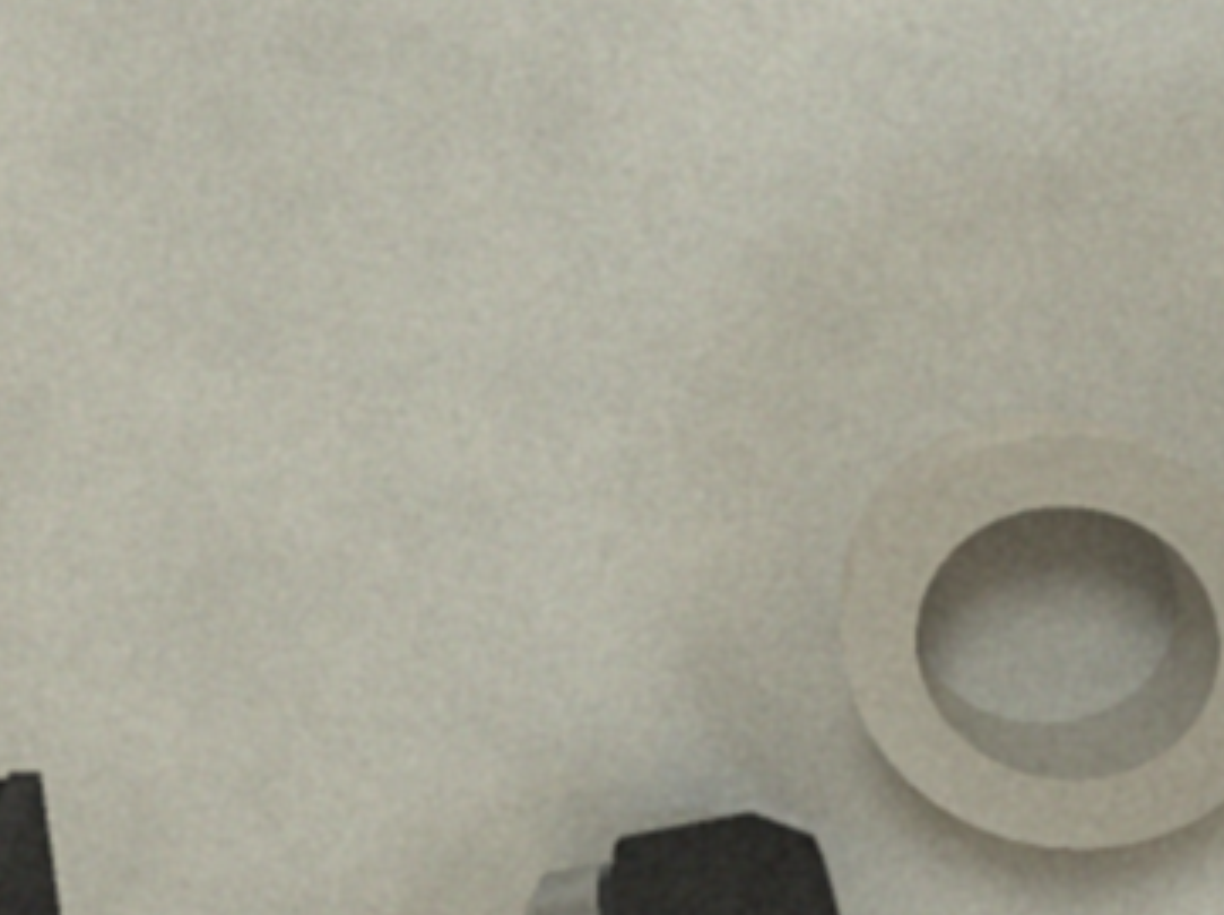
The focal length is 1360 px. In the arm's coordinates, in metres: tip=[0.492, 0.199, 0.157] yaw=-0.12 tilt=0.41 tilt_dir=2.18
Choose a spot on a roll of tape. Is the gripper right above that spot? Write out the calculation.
Roll of tape: at (1127, 743)
Spot straight below the gripper: (763, 579)
Offset right in the image ~ 0.043 m
Offset up in the image ~ -0.014 m
Image right, in the arm's axes = (cos(yaw), sin(yaw)) = (cos(-0.12), sin(-0.12)) = (0.993, -0.120)
Image up, in the arm's axes = (-sin(yaw), cos(yaw)) = (0.120, 0.993)
Move = offset right * image right + offset up * image up = 0.043 * (0.993, -0.120) + (-0.014) * (0.120, 0.993) = (0.041, -0.019) m
New position = tip + move = (0.492, 0.199) + (0.041, -0.019) = (0.533, 0.180) m
Distance to move = sqrt(0.041**2 + (-0.019)**2) = 0.045 m
Lined up (within 0.02 m)? 0.045 >= 0.02, so no
